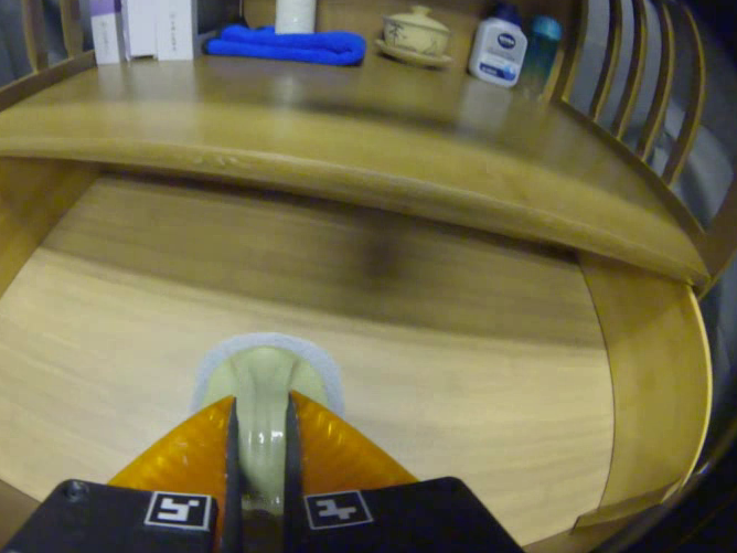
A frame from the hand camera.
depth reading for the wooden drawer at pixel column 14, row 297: 15.7 cm
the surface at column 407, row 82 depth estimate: 24.5 cm
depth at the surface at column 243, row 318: 20.4 cm
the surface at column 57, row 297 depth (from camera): 17.2 cm
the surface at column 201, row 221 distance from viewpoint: 24.8 cm
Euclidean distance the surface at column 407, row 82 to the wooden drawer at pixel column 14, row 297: 36.0 cm
